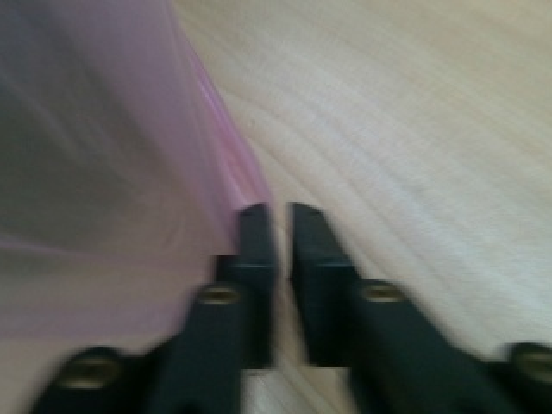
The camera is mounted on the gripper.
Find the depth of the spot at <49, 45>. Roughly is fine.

18 centimetres or so.

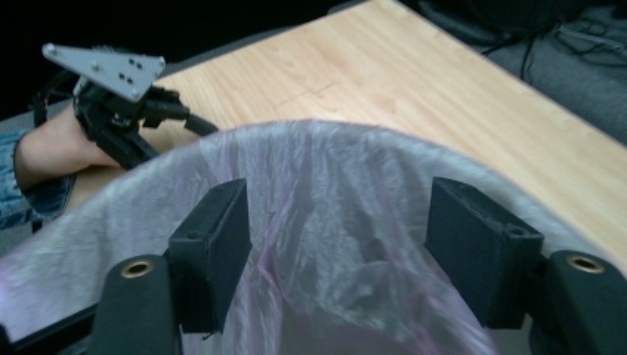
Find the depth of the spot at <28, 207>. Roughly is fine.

34 centimetres or so.

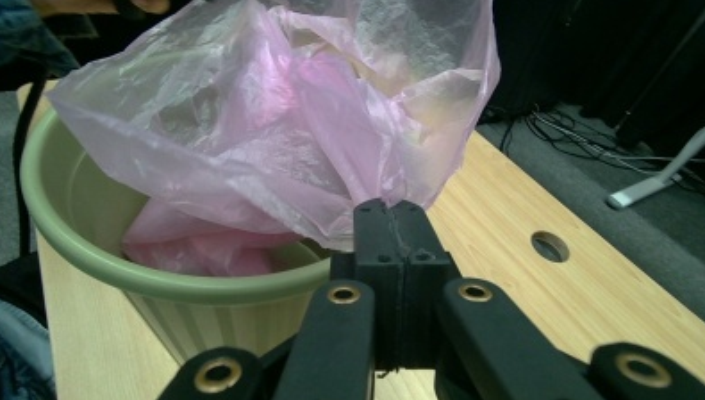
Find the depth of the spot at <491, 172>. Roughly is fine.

57 centimetres or so.

